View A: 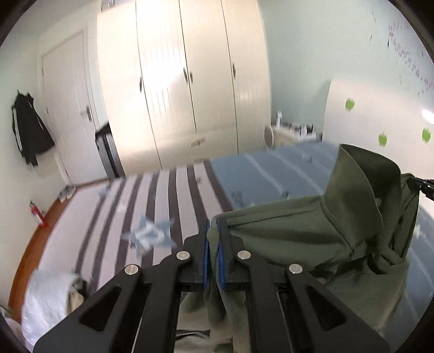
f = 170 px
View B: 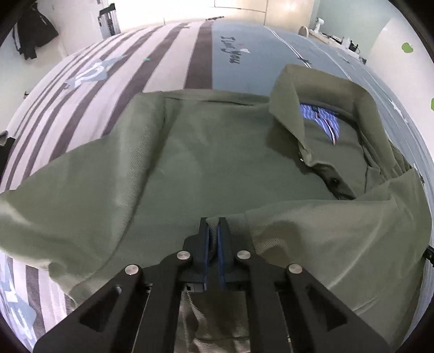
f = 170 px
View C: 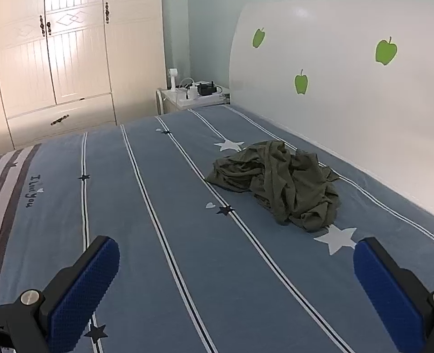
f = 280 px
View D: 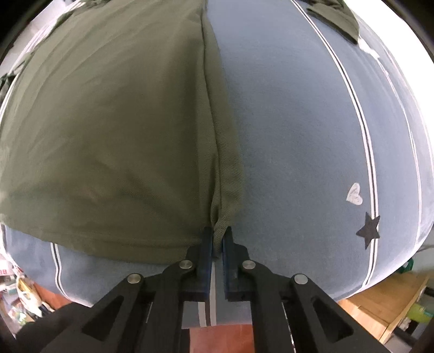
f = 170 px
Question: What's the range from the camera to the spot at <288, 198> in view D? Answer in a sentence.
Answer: From the look of it, the spot at <288, 198> in view D is 4.8 inches from the camera.

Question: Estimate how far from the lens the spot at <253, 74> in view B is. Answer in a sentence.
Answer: The z-distance from the camera to the spot at <253, 74> in view B is 8.2 inches.

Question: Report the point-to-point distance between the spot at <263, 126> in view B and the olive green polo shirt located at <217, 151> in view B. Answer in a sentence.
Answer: The vector from the spot at <263, 126> in view B to the olive green polo shirt located at <217, 151> in view B has a length of 2.4 inches.

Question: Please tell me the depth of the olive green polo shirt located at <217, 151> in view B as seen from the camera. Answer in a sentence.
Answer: Looking through the camera, the olive green polo shirt located at <217, 151> in view B is about 5.7 inches away.

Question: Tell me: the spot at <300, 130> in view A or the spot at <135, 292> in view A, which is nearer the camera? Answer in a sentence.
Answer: Between the spot at <300, 130> in view A and the spot at <135, 292> in view A, the one more in the foreground is the spot at <135, 292> in view A.

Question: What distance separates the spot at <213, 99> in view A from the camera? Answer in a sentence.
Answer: The photo places the spot at <213, 99> in view A at a depth of 50.1 inches.

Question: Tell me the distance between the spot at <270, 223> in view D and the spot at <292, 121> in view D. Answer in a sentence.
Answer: The estimated distance from the spot at <292, 121> in view D to the spot at <270, 223> in view D is 3.5 inches.

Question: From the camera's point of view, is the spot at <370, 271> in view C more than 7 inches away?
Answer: no

